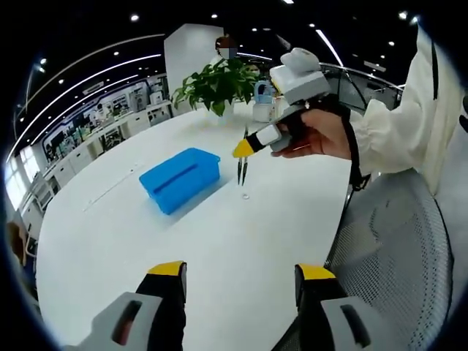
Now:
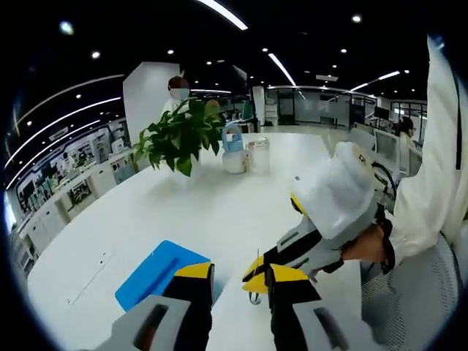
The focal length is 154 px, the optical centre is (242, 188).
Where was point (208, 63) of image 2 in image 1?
[254, 29]
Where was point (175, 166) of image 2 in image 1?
[211, 107]
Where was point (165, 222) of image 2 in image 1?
[194, 146]
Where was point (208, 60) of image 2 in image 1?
[253, 26]
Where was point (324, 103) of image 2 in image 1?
[370, 91]
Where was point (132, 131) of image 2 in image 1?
[171, 85]
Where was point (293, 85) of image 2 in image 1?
[340, 66]
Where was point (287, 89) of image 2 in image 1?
[334, 68]
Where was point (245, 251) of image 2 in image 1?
[250, 167]
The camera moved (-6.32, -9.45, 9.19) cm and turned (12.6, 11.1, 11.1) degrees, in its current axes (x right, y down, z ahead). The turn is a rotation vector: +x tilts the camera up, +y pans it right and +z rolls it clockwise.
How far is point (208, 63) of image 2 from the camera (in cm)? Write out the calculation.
Same point in image 1: (254, 29)
Lens distortion: too large to triangulate
Estimated depth: about 295.3 cm
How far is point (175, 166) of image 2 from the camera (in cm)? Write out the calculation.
Same point in image 1: (211, 107)
Lens distortion: too large to triangulate
Estimated depth: about 50.8 cm
